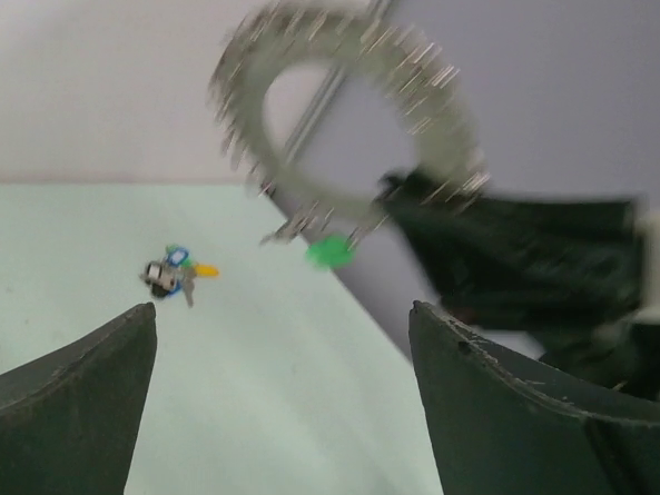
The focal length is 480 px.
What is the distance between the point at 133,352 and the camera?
120 millimetres

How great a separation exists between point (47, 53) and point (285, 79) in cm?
43.6

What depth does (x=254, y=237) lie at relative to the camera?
91.1 cm

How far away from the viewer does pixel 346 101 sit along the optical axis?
992mm

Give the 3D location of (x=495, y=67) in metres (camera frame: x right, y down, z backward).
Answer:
(0.273, -0.299, -0.823)

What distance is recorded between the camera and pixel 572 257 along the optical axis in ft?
0.786

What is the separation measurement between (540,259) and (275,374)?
50.9 cm

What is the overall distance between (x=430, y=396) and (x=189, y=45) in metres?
0.714

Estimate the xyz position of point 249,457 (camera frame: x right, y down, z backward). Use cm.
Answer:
(-9.6, 25.2, -56.2)

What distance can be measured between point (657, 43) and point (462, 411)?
2.603 feet

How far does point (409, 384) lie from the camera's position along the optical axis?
0.850 metres

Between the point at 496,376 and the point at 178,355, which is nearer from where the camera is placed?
the point at 496,376

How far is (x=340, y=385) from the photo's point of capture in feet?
2.454

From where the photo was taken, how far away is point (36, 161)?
2.187 ft

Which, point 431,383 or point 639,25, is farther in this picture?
point 639,25

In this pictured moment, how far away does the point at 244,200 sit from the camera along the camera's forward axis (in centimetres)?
99.0

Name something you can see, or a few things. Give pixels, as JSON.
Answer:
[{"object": "bright green key", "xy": [328, 251]}, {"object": "ring", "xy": [345, 107]}]

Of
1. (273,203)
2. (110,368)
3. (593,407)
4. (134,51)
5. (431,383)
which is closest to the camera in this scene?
(593,407)
